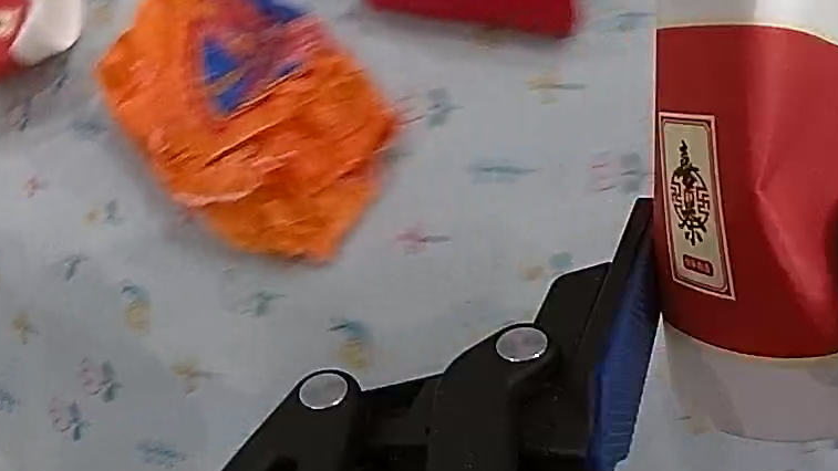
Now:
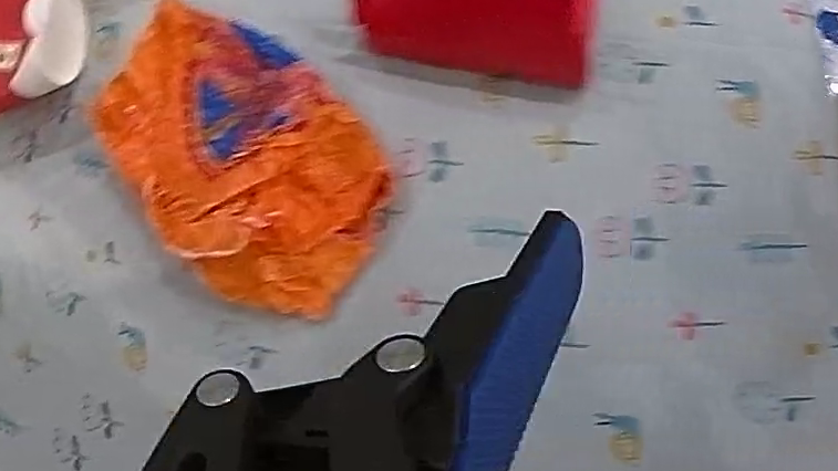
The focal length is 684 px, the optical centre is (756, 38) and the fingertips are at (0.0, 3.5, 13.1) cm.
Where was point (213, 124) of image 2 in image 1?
[218, 79]
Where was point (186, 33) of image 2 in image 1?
out of view
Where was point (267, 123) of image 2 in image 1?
[273, 74]
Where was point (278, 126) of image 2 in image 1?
[284, 76]
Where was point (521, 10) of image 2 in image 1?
out of view
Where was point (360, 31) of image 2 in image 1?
out of view
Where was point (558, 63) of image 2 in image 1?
[548, 14]
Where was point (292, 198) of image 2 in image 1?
[299, 143]
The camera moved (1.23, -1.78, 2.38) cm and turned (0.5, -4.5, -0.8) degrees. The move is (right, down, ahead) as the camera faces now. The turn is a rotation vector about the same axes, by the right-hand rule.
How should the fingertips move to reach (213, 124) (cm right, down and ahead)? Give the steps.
In image 1: (218, 79)
Lens distortion: too large to triangulate
Estimated depth ≈ 19.7 cm
Right of the camera ≈ -20.6 cm
Down from the camera ≈ 3.3 cm
From the fingertips = (right, down, depth) - fingertips = (-20.6, 3.3, 19.7) - (0.0, 3.5, 13.1) = (-20.6, -0.2, 6.6) cm
Would closing now pinch that exact spot? no
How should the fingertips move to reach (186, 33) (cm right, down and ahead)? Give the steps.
In image 1: out of view, so can't triangulate
Estimated depth ≈ 19.9 cm
Right of the camera ≈ -22.4 cm
Down from the camera ≈ -0.2 cm
From the fingertips = (right, down, depth) - fingertips = (-22.4, -0.2, 19.9) - (0.0, 3.5, 13.1) = (-22.4, -3.7, 6.8) cm
Would closing now pinch that exact spot? no
